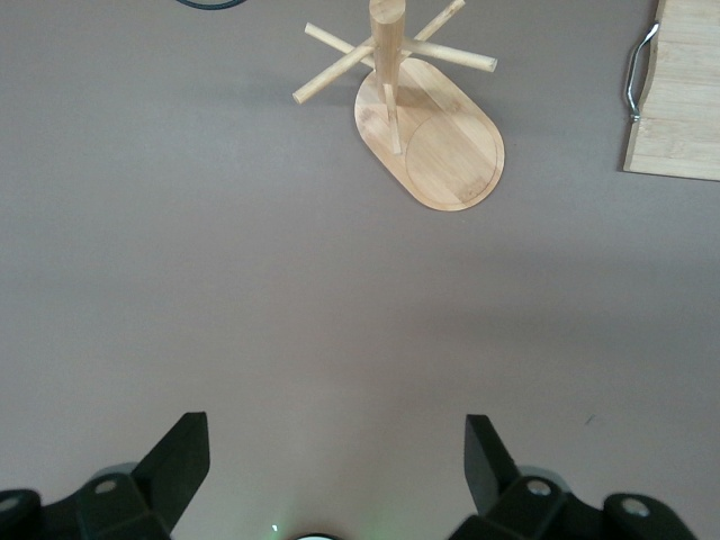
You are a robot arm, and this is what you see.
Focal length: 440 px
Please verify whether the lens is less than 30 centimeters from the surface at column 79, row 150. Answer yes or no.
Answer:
no
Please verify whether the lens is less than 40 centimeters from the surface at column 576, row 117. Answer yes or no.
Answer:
no
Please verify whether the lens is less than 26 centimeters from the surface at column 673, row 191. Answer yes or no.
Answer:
no
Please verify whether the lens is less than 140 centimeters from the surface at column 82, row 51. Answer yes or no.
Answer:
yes
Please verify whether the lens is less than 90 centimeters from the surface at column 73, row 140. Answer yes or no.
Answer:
yes
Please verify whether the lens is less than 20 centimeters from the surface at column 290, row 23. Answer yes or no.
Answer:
no
